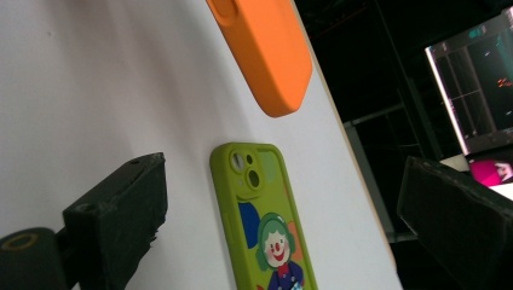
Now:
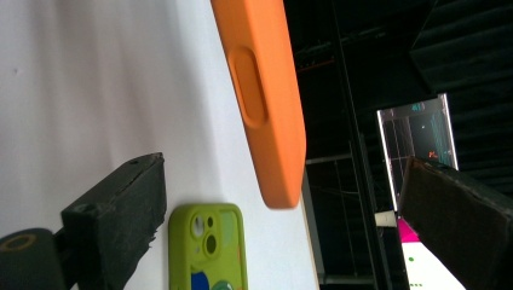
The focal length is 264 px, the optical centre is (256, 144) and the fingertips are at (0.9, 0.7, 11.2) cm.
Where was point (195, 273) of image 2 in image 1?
[242, 203]
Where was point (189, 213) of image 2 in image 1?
[226, 149]
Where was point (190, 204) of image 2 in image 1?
[226, 143]
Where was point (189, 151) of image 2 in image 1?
[211, 106]
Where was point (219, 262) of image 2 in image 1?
[265, 196]
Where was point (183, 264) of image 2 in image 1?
[228, 193]
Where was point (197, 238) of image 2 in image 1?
[239, 172]
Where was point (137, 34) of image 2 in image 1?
out of view
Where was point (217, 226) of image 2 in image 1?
[257, 163]
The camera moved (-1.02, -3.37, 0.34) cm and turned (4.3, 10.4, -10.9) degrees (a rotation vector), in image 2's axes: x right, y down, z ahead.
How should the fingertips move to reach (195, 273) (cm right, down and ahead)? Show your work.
In image 1: (242, 203)
Lens distortion: small
Without the rotation = (242, 203) rotated by (-4.3, -10.4, 10.9) degrees = (179, 218)
Parallax in y = 218 - 273 = -55 px
Pixels from centre = 218 - 144 = 74 px
Depth = (focal length * move down - pixels from centre * move ahead) / parallax = (264 * (-3.37) - 74 * 0.34) / (-55) = (-889.68 - 25.16) / (-55) = -914.84 / (-55) = 16.6 cm
Right of the camera = (x - centre x) * depth / focal length = (195 - 256) * 16.6 / 264 = -3.8 cm
Down from the camera = (y - centre y) * depth / focal length = (273 - 144) * 16.6 / 264 = 8.1 cm
From the fingertips = (right, down, depth) - fingertips = (-3.8, 8.1, 16.6) - (0.9, 0.7, 11.2) = (-4.7, 7.4, 5.4) cm
Between the fingers? no
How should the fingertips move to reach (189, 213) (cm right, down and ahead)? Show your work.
In image 1: (226, 149)
Lens distortion: small
Without the rotation = (226, 149) rotated by (-4.3, -10.4, 10.9) degrees = (174, 159)
Parallax in y = 159 - 213 = -54 px
Pixels from centre = 159 - 144 = 15 px
Depth = (focal length * move down - pixels from centre * move ahead) / parallax = (264 * (-3.37) - 15 * 0.34) / (-54) = (-889.68 - 5.1) / (-54) = -894.78 / (-54) = 16.6 cm
Right of the camera = (x - centre x) * depth / focal length = (189 - 256) * 16.6 / 264 = -4.2 cm
Down from the camera = (y - centre y) * depth / focal length = (213 - 144) * 16.6 / 264 = 4.3 cm
From the fingertips = (right, down, depth) - fingertips = (-4.2, 4.3, 16.6) - (0.9, 0.7, 11.2) = (-5.1, 3.6, 5.4) cm
Between the fingers? no
